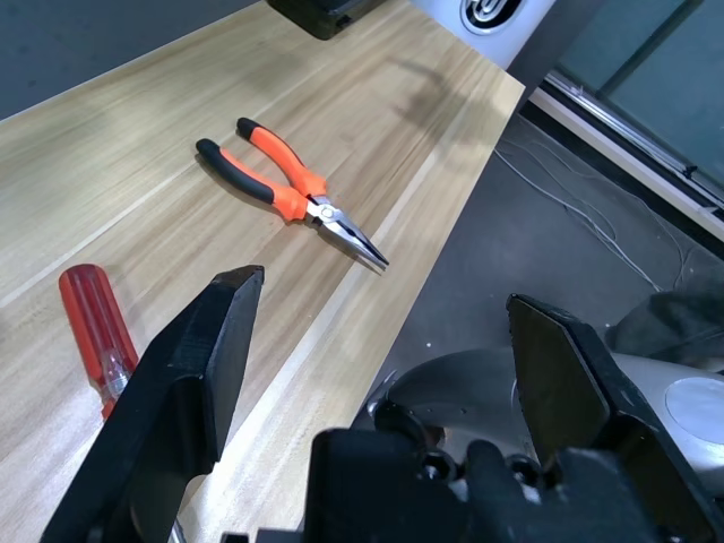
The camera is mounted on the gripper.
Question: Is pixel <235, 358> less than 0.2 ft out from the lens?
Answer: no

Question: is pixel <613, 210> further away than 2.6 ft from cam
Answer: yes

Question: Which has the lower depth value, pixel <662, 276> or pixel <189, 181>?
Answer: pixel <189, 181>

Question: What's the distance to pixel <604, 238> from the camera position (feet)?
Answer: roughly 4.9 ft

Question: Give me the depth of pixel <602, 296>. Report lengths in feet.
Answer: roughly 4.4 ft

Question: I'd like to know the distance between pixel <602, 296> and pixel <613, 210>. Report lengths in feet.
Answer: roughly 1.5 ft

